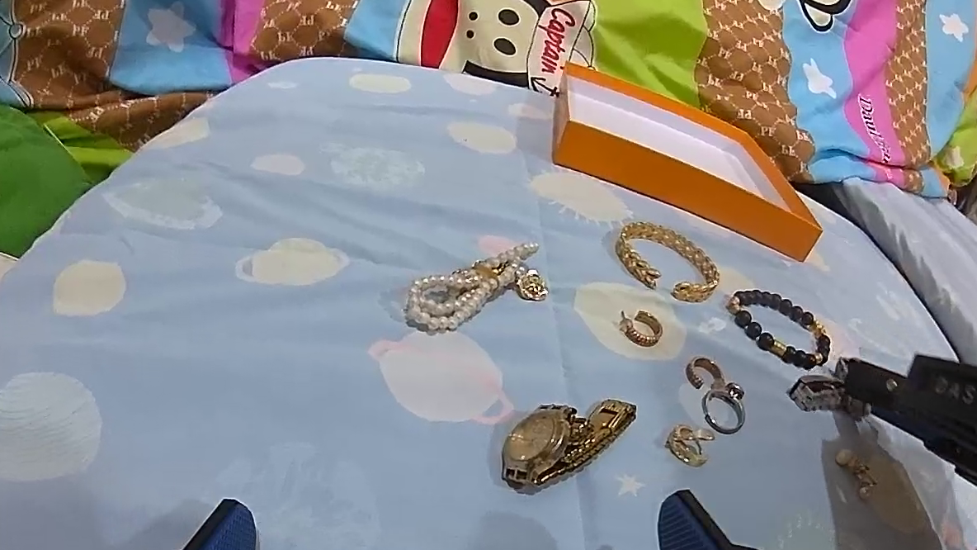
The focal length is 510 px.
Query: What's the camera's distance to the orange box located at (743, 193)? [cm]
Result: about 29.1 cm
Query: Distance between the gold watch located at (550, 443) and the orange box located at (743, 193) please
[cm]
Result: about 25.8 cm
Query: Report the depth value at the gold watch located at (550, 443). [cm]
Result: about 14.7 cm
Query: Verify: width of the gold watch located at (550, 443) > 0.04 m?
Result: no
